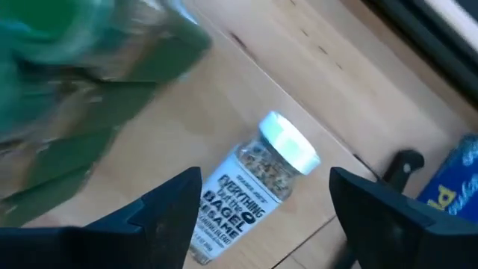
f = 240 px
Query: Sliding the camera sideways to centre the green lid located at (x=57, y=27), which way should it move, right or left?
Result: left
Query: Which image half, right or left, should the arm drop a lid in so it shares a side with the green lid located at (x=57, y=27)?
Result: left
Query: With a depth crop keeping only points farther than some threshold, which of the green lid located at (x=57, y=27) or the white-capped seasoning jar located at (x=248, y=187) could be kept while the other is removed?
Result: the white-capped seasoning jar
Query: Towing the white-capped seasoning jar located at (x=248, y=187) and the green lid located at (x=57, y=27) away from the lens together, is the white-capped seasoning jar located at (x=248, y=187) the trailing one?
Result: no
